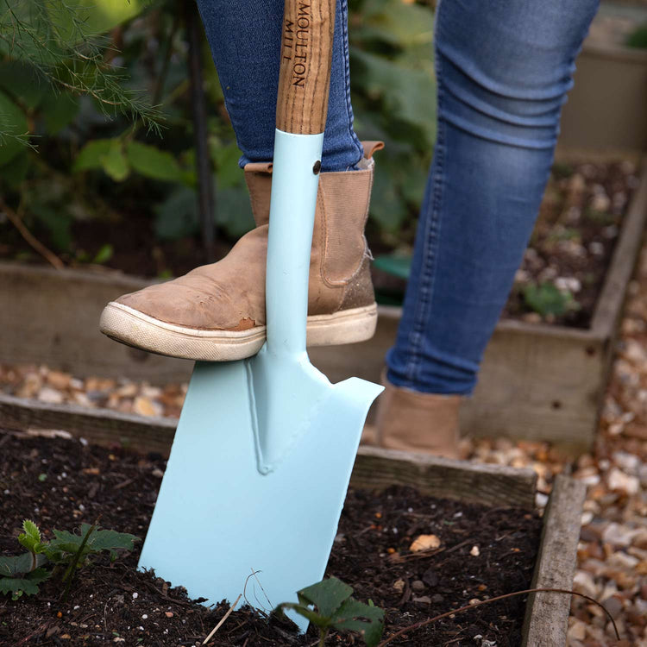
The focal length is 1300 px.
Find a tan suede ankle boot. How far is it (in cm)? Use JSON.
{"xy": [239, 281], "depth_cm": 115.8}
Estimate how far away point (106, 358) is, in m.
1.753
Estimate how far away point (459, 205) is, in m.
1.370
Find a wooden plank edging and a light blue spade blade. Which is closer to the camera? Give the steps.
Wooden plank edging: pixel (445, 478), depth ≈ 134.0 cm
Light blue spade blade: pixel (263, 437), depth ≈ 114.6 cm
Compare the depths: 114.6 < 134.0
Closer to the camera: light blue spade blade
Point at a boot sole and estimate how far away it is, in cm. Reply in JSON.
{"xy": [226, 340], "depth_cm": 113.4}
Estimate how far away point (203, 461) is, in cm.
115.9
